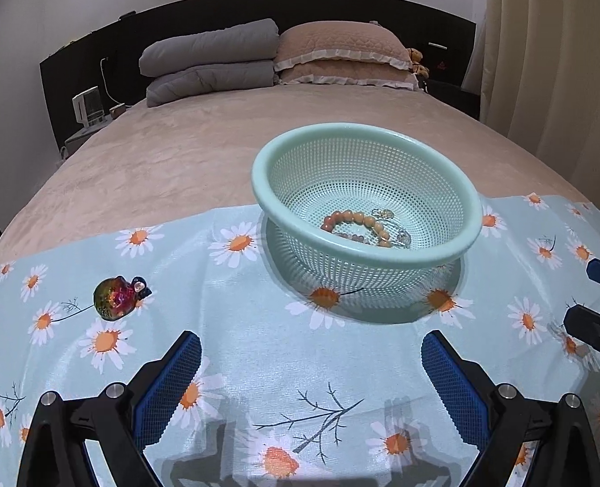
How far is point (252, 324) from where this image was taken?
19.8 cm

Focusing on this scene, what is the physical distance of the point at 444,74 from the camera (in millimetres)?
1366

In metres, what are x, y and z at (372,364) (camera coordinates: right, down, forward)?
(0.051, 0.085, 0.176)

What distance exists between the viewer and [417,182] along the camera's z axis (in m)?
0.292

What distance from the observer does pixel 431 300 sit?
21.8 centimetres

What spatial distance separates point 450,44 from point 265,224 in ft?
6.273

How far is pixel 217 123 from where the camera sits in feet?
1.973

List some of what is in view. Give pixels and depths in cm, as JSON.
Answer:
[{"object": "basket", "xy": [422, 258], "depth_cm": 15.8}, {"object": "cloth", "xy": [266, 367], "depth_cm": 17.4}, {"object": "small charm", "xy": [117, 297], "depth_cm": 20.5}]

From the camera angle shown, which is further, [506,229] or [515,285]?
[506,229]

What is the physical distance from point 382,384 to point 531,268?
234 mm

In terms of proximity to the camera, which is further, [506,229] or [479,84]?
[479,84]

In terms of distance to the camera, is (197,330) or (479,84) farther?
(479,84)

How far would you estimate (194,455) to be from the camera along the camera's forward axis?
12.3cm

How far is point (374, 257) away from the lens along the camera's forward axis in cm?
15.9

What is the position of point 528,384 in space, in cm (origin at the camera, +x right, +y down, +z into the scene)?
(19.2, 11.7, 14.7)

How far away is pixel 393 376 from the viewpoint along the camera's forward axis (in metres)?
0.169

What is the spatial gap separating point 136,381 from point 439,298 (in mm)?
233

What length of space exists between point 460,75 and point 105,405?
2106mm
